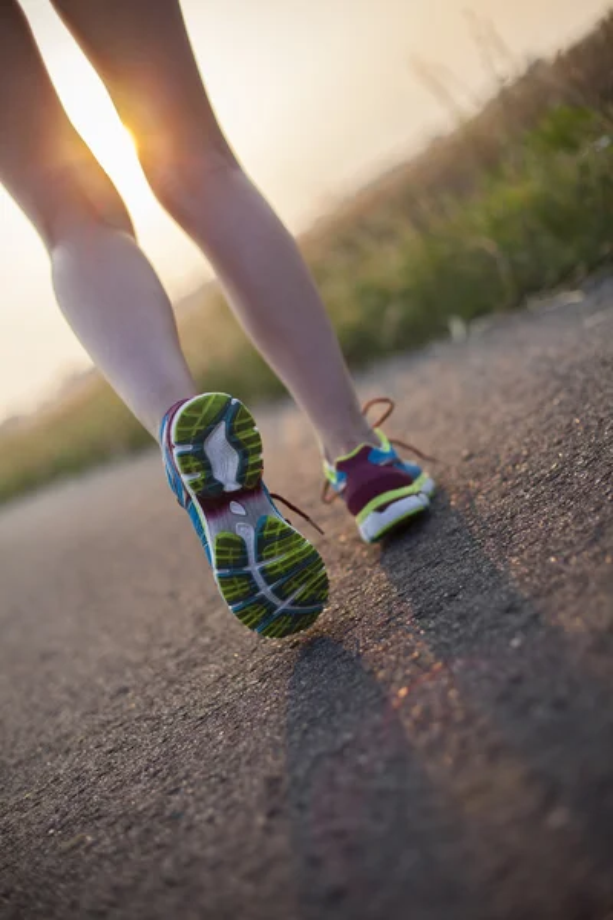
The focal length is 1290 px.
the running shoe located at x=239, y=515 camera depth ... 1.2 meters
